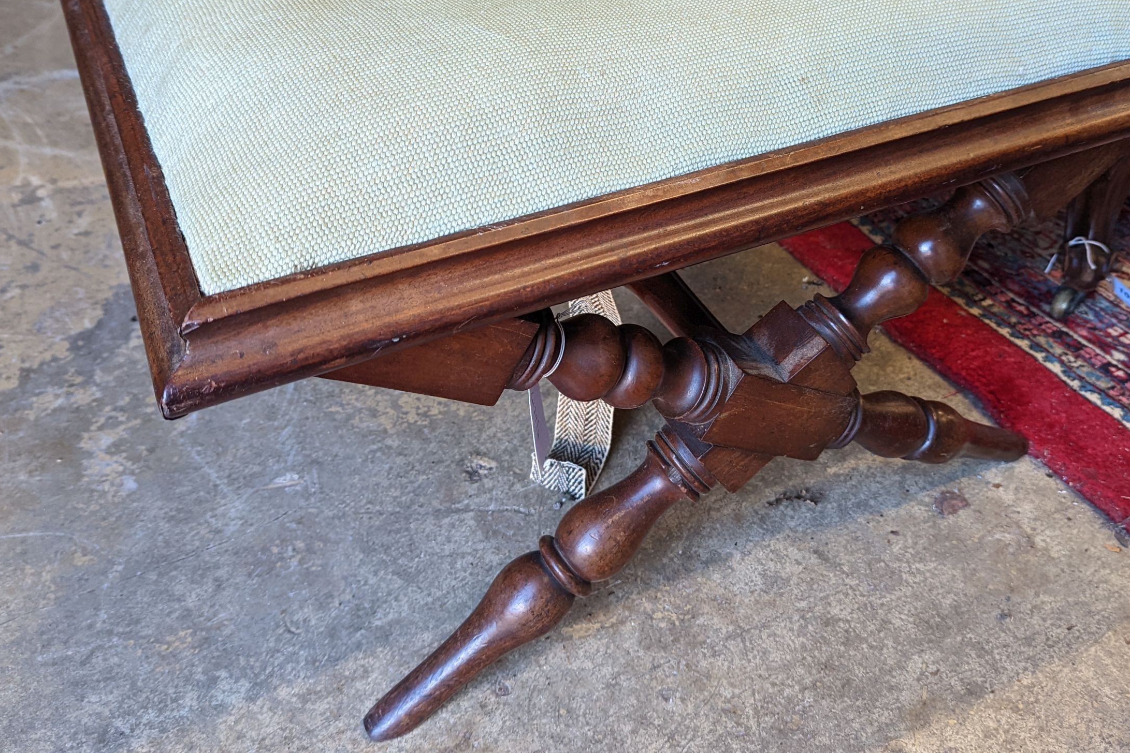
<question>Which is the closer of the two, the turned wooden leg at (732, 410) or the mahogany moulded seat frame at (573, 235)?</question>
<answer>Of the turned wooden leg at (732, 410) and the mahogany moulded seat frame at (573, 235), the lower depth value goes to the mahogany moulded seat frame.</answer>
